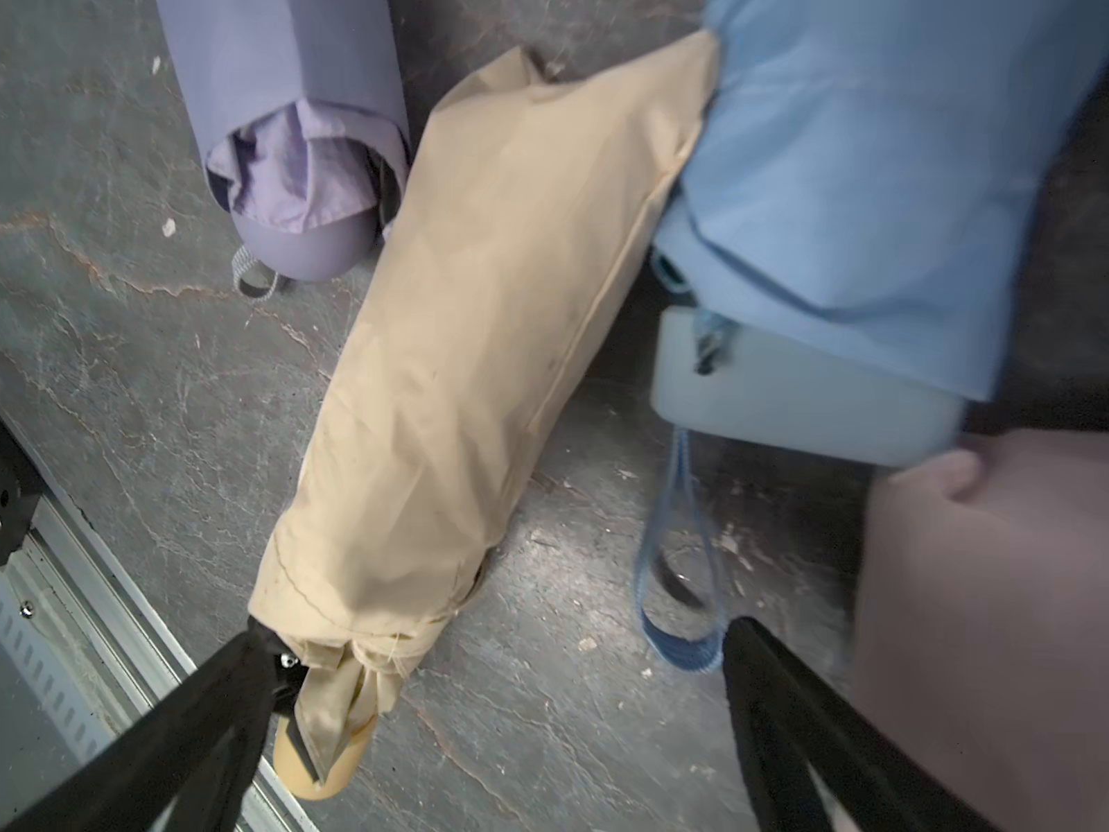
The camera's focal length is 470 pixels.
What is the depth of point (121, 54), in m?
0.20
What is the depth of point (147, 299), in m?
0.21
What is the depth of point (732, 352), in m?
0.09
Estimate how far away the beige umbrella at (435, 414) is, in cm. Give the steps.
Real size ≈ 17.4 cm
Edges: (276, 772), (584, 80)
Size in pixels = √((584 - 276)² + (772 - 80)²) = 757 px
Depth = focal length × real size / size in pixels = 470 × 17.4 / 757 = 10.8 cm
